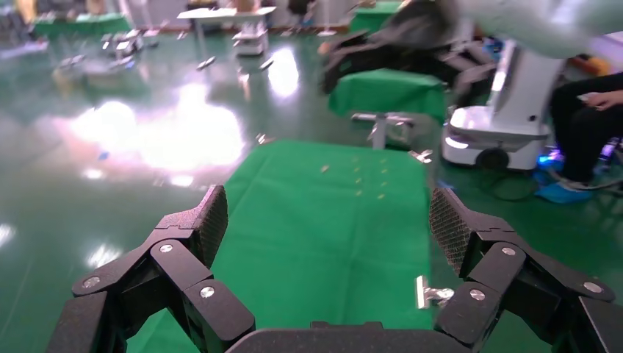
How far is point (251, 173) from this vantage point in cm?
92.7

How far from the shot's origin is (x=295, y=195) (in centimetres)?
86.1

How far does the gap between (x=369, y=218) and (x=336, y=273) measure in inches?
7.74

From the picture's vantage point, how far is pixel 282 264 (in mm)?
678

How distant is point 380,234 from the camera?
759 mm

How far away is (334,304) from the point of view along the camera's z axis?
603mm

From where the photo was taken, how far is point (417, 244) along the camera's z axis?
2.403 ft

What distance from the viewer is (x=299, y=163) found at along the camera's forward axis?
98.2 centimetres

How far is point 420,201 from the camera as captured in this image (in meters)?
0.866

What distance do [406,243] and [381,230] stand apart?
0.065 metres

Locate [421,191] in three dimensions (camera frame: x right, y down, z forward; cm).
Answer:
(30.8, 3.2, 90.3)

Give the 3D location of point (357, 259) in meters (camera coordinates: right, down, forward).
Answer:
(0.098, 0.173, 0.694)

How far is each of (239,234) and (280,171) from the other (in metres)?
0.265

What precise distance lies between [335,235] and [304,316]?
0.215 metres

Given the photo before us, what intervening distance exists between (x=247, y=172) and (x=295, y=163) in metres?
0.147

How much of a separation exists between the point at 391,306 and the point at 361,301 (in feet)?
0.181

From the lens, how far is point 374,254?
0.708m

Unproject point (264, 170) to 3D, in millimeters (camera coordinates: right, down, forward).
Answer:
(-142, -30, 948)

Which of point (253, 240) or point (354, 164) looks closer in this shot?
point (253, 240)
